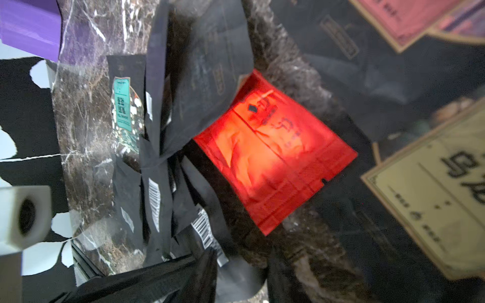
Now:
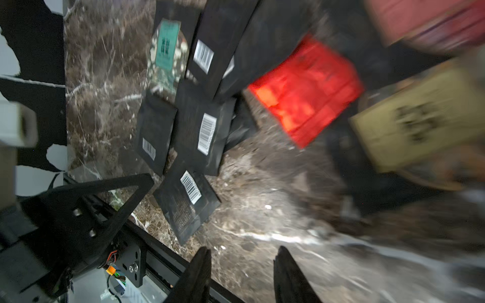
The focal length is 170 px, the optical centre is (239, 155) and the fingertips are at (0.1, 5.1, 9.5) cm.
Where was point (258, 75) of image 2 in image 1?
[203, 130]
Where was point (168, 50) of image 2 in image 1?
[124, 109]
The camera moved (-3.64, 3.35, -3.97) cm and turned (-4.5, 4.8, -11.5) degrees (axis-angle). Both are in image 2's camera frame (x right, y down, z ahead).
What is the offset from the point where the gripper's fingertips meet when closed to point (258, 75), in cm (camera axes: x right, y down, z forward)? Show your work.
In image 1: (203, 130)
Lens distortion: small
With the camera's turn undone = (203, 130) rotated by (4.5, -4.8, 11.5) degrees = (195, 107)
Parallax in x = 195 - 258 = -63 px
Pixels from centre = 195 - 239 = -44 px
Depth = (focal length * move right - pixels from centre * move ahead) / parallax = (170 * (-3.64) - (-44) * (-3.97)) / (-63) = (-618.8 - 174.68) / (-63) = -793.48 / (-63) = 12.6 cm
Right of the camera ~ 1.4 cm
Down from the camera ~ -5.5 cm
From the fingertips = (right, down, depth) - fingertips = (1.4, -5.5, 12.6) - (0.1, 5.1, 9.5) = (1.3, -10.6, 3.1) cm
Is that point where the fingertips would close? no
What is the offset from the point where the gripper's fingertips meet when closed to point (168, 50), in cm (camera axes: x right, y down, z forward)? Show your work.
In image 1: (124, 109)
Lens distortion: small
With the camera's turn undone = (124, 109) rotated by (4.5, -4.8, 11.5) degrees = (112, 65)
Parallax in x = 112 - 168 = -56 px
Pixels from centre = 112 - 239 = -127 px
Depth = (focal length * move right - pixels from centre * move ahead) / parallax = (170 * (-3.64) - (-127) * (-3.97)) / (-56) = (-618.8 - 504.19) / (-56) = -1122.99 / (-56) = 20.1 cm
Right of the camera ~ -8.5 cm
Down from the camera ~ -11.6 cm
From the fingertips = (right, down, depth) - fingertips = (-8.5, -11.6, 20.1) - (0.1, 5.1, 9.5) = (-8.6, -16.7, 10.6) cm
Is that point where the fingertips would close? no
